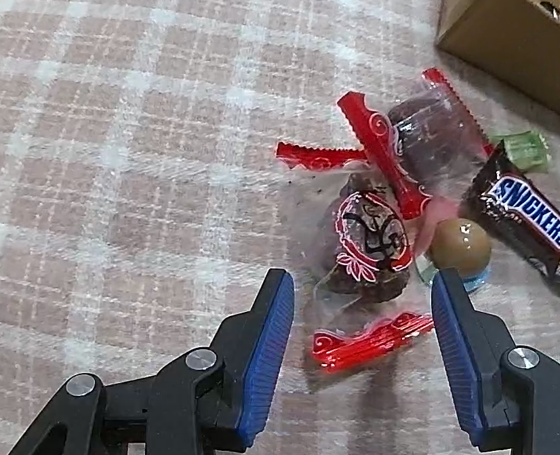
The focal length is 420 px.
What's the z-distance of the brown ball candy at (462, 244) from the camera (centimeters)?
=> 16.6cm.
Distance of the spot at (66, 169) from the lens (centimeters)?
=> 15.6cm.
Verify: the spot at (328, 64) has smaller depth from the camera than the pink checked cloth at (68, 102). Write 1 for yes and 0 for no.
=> 0
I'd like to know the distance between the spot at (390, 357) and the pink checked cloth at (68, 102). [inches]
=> 6.9in.
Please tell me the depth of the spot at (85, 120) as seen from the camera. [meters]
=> 0.163m.
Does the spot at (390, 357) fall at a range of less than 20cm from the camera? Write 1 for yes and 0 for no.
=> 1
